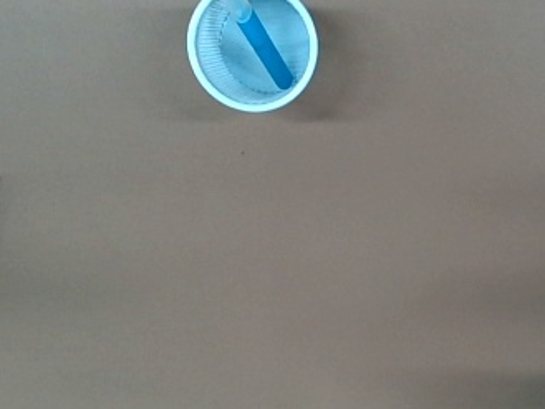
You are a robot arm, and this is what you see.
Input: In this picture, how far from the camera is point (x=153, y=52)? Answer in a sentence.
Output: Its depth is about 22.4 in.
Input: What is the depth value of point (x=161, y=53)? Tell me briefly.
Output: About 22.3 in from the camera.
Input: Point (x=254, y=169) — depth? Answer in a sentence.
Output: I'd estimate 22.9 in.
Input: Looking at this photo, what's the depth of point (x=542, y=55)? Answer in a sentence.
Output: It's roughly 20.7 in from the lens.
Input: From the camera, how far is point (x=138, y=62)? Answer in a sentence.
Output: That's 22.5 in.
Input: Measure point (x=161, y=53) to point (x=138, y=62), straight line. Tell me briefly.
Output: Somewhere around 0.8 in.
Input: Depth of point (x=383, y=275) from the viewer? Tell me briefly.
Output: 23.3 in from the camera.
